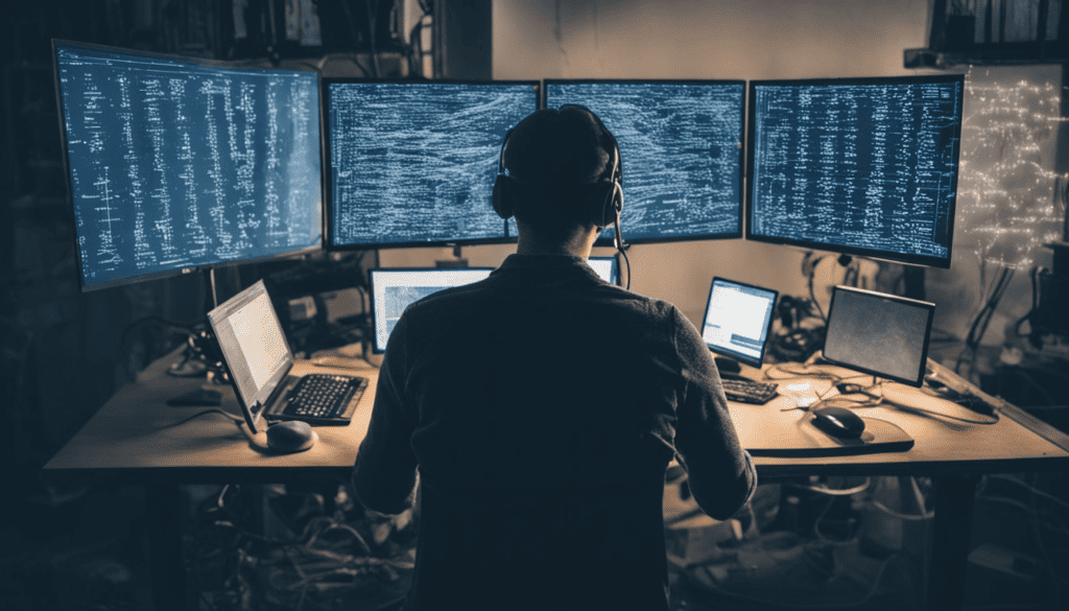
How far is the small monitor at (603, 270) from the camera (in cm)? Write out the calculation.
Edge pixels: (587, 262), (618, 262)
True size ≈ 8.5 cm
Apparent size = 618 − 587 = 31 px
Focal length ≈ 820 px
Distance from the camera = focal length × true size / apparent size = 820 × 8.5 / 31 = 224.8 cm
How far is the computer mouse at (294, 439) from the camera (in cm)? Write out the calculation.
Edge pixels: (266, 439), (316, 435)
True size ≈ 10.4 cm
Apparent size = √((316 − 266)² + (439 − 435)²) = 50 px
Distance from the camera = focal length × true size / apparent size = 820 × 10.4 / 50 = 170.6 cm
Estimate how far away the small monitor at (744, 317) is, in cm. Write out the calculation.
Edge pixels: (746, 284), (729, 357)
True size ≈ 20.0 cm
Apparent size = √((746 − 729)² + (357 − 284)²) = 75 px
Distance from the camera = focal length × true size / apparent size = 820 × 20.0 / 75 = 218.7 cm
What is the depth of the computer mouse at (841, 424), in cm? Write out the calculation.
Edge pixels: (813, 416), (865, 428)
True size ≈ 11.2 cm
Apparent size = √((865 − 813)² + (428 − 416)²) = 53 px
Distance from the camera = focal length × true size / apparent size = 820 × 11.2 / 53 = 173.3 cm
